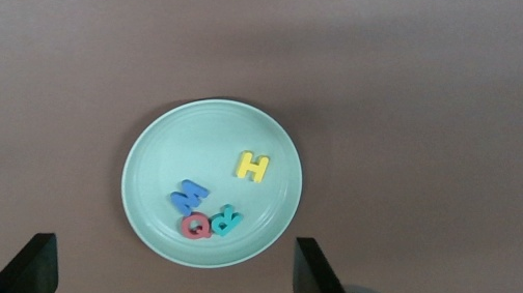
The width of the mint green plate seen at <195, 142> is 20 centimeters.
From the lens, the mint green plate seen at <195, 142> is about 45 centimeters away.
